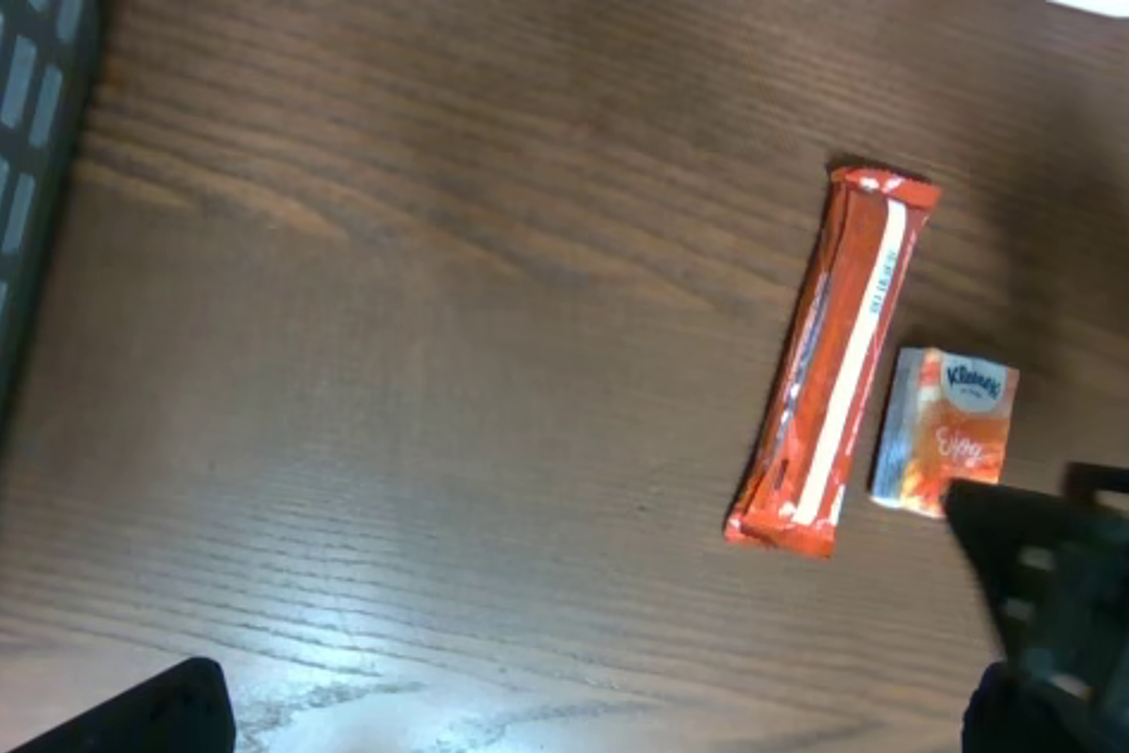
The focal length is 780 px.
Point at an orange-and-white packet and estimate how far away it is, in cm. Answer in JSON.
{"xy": [787, 508], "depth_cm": 34.9}
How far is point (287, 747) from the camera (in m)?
0.327
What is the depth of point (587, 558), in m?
0.349
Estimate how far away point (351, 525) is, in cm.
32.8
